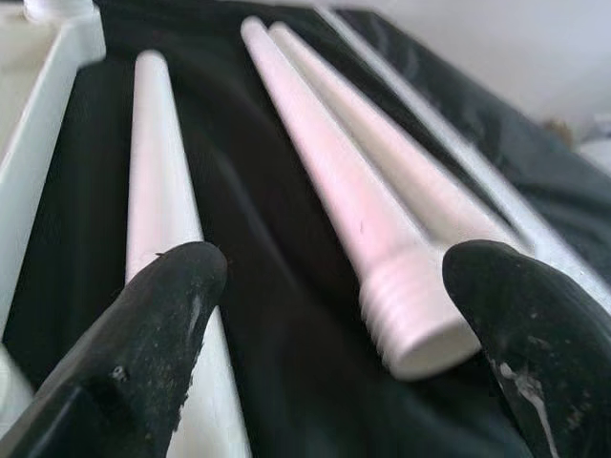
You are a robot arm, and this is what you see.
depth of the spot at pixel <205, 85>
Answer in centimeters.
approx. 28.9 cm

How far away does the spot at pixel <373, 239> sit from the point where this was shot? Answer in centimeters.
approx. 15.7 cm

In this picture, how far from the camera is the spot at pixel <236, 195>? Answer in centimeters.
approx. 20.3 cm

From the camera, how far is the spot at pixel <277, 119>? Answer in centimeters.
approx. 26.4 cm

Checking: how far is the spot at pixel <226, 358> from my camera right now? Answer in centimeters.
approx. 13.1 cm

What's the distance from my viewpoint to the spot at pixel <237, 33>? Answer in centimeters.
approx. 39.0 cm

Could you estimate how far the spot at pixel <317, 21> is from the camera? Answer in centimeters.
approx. 44.5 cm

Give me the direct distance from the spot at pixel <205, 85> to the spot at pixel <317, 21>. Answer in centimeters.
approx. 22.2 cm

